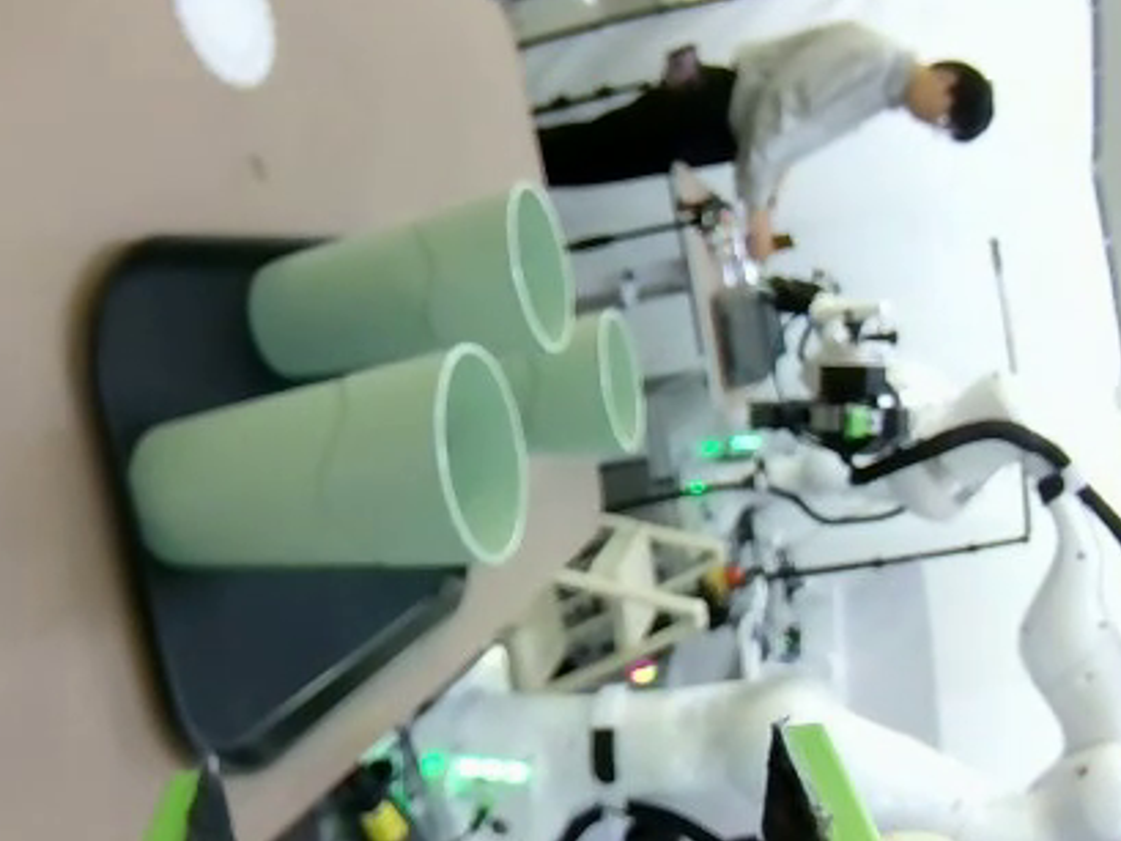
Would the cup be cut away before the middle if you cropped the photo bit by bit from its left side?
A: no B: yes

B: yes

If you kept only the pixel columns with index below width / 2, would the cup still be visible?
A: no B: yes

B: yes

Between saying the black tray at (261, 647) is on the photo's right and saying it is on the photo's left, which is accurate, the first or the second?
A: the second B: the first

A: the second

